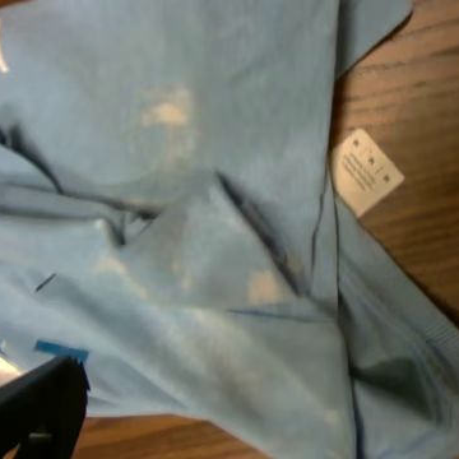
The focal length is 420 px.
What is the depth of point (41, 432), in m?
0.080
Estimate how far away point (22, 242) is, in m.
0.163
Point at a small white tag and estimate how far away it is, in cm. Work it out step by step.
Position in the image: (366, 176)
Endpoints: (338, 146), (382, 198)
Size in the image = √((382 - 338)² + (198 - 146)²) = 68 px
Physical size ≈ 2.6 cm
Depth = focal length × physical size / size in the image = 420 × 2.6 / 68 = 16.1 cm
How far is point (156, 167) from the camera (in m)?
0.153
